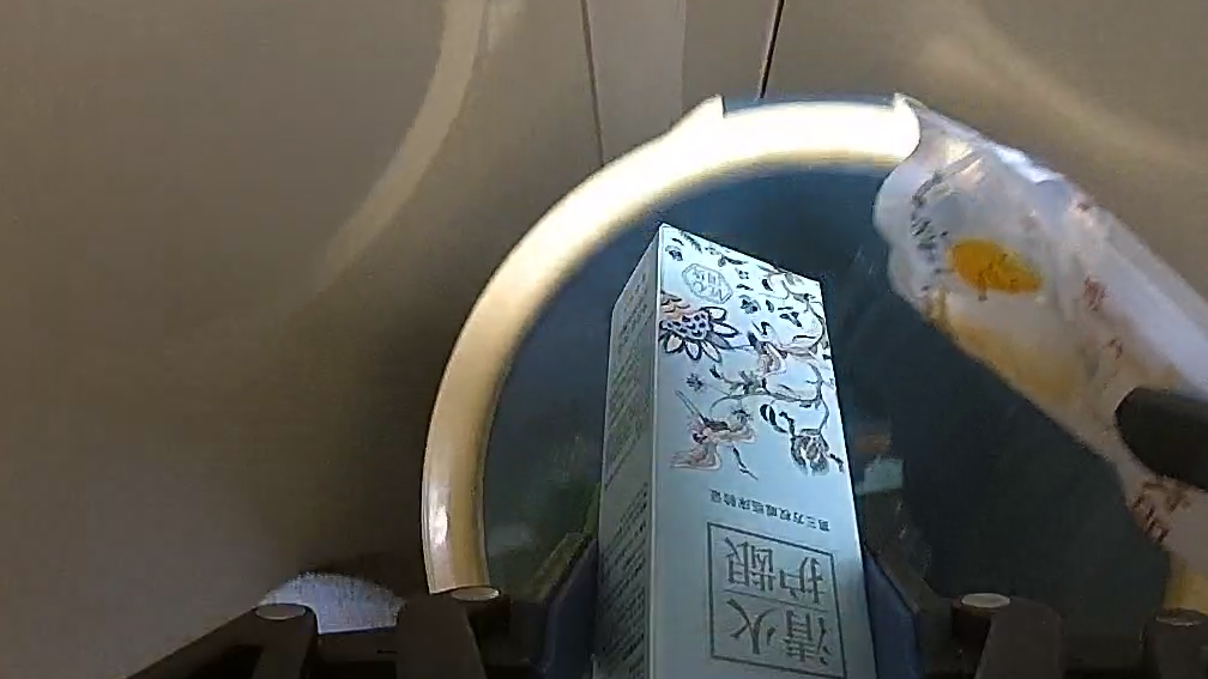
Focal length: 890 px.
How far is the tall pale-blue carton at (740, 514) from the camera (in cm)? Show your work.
Actual span ≈ 4.4 cm
Edges: (601, 514), (856, 514)
Apparent span = 856 - 601 = 255 px
Distance from the camera = focal length · actual span / apparent span = 890 · 4.4 / 255 = 15.4 cm
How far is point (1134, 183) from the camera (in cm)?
32.5
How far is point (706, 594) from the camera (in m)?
0.128
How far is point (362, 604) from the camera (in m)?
0.289
